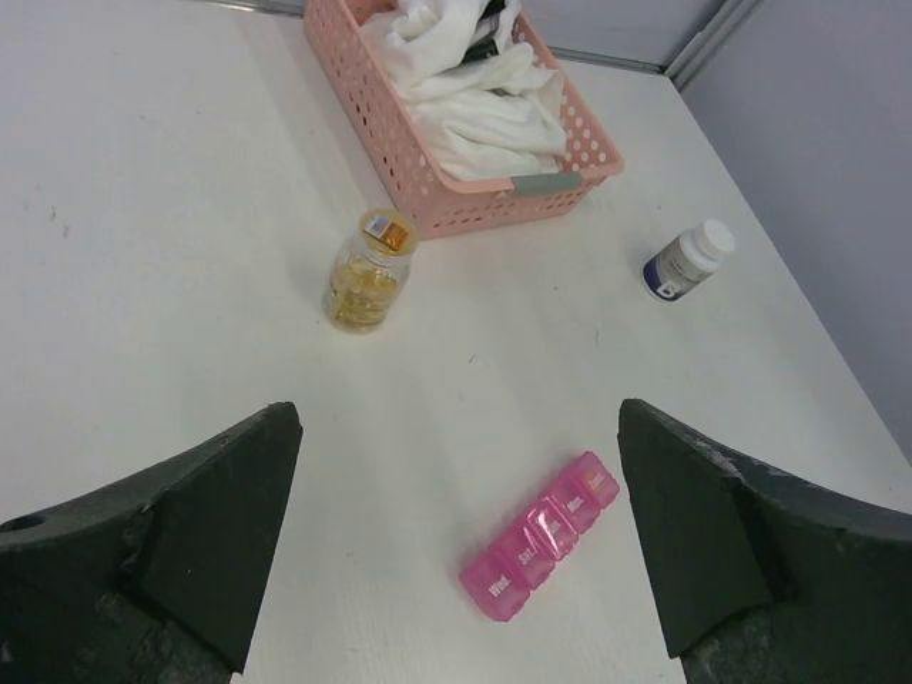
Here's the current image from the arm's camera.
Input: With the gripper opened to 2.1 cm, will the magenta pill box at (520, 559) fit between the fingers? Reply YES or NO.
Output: NO
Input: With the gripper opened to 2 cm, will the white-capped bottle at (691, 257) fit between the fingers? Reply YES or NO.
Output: NO
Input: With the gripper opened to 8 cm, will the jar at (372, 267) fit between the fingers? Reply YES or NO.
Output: YES
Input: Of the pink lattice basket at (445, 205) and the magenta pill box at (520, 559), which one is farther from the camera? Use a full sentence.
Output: Of the magenta pill box at (520, 559) and the pink lattice basket at (445, 205), the one with the larger depth is the pink lattice basket.
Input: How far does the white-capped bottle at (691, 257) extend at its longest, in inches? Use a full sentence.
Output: Along its longest axis, the white-capped bottle at (691, 257) measures 3.6 in.
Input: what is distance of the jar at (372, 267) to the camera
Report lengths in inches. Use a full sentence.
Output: Seen from the camera, the jar at (372, 267) lies at a depth of 14.0 in.
